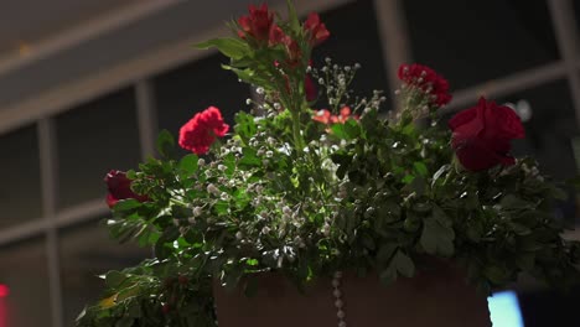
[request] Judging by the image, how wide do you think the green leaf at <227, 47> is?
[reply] Approximately 0.02 m.
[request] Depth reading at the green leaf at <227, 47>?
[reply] Approximately 1.31 m.
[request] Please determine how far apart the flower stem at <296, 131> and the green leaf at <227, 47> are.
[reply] Approximately 0.12 m.
